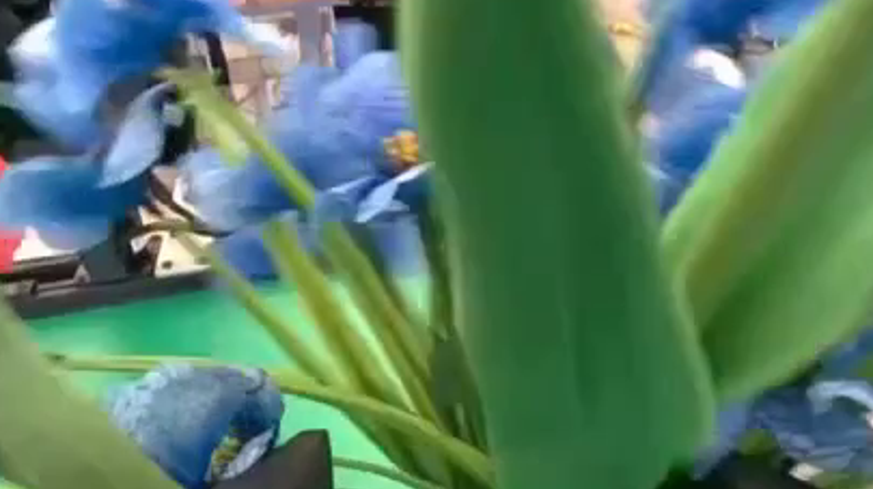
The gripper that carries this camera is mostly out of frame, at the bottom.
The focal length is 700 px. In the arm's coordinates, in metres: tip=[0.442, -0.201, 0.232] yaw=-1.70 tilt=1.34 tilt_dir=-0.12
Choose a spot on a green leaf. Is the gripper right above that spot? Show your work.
Green leaf: pixel (559, 287)
Spot straight below the gripper: (481, 465)
Error right in the image ≈ 0.008 m
Error up in the image ≈ -0.010 m, after correcting for the viewing angle (in raw pixels, the point is above the landing spot)
Image right, in the arm's axes = (cos(yaw), sin(yaw)) = (cos(-1.70), sin(-1.70)) = (-0.129, -0.992)
Image up, in the arm's axes = (-sin(yaw), cos(yaw)) = (0.992, -0.129)
Move = error right · image right + error up · image up = 0.008 · (-0.129, -0.992) + (-0.010) · (0.992, -0.129) = (-0.011, -0.007) m
New position = tip + move = (0.442, -0.201) + (-0.011, -0.007) = (0.431, -0.208) m
Distance to move = √((-0.011)² + (-0.007)²) = 0.013 m
Lined up (within 0.02 m)? 0.013 < 0.02, so yes
